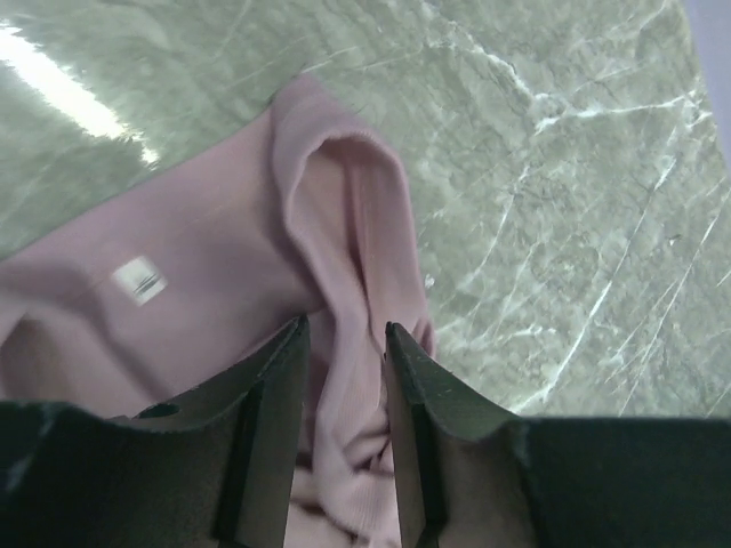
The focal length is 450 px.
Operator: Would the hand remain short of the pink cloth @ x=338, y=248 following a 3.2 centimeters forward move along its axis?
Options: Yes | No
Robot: Yes
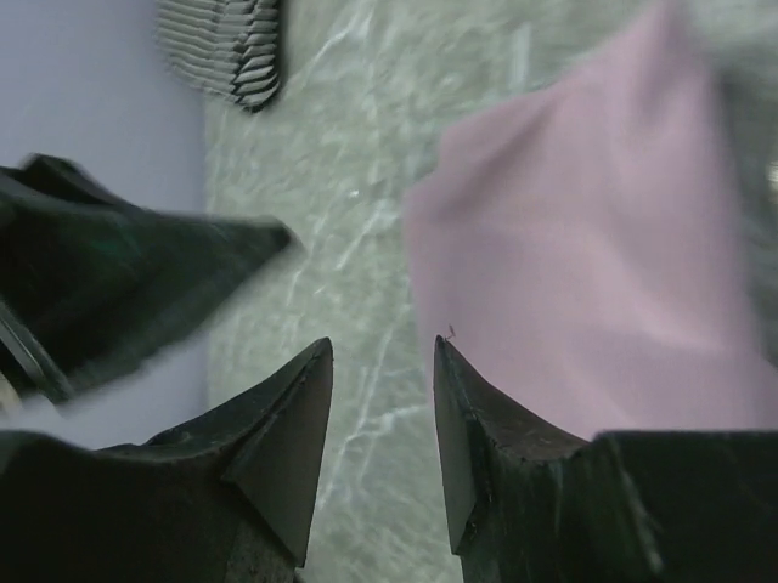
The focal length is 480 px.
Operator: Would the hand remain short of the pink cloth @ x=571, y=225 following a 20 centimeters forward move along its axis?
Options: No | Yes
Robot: No
